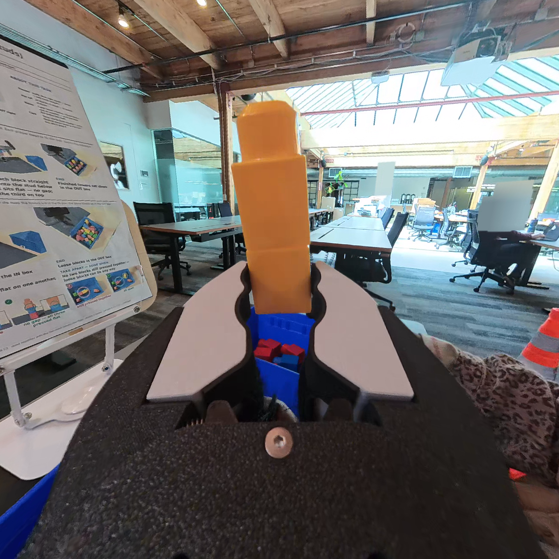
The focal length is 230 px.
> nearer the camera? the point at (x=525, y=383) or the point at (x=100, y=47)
The point at (x=525, y=383)
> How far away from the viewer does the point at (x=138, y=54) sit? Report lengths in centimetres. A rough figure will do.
About 398 centimetres
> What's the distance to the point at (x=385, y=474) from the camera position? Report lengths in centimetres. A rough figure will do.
About 5 centimetres
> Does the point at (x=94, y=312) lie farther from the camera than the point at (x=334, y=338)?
Yes
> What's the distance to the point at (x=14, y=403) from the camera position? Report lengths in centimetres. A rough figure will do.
About 35 centimetres
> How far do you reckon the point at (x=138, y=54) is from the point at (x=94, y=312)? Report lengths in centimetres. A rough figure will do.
About 567 centimetres
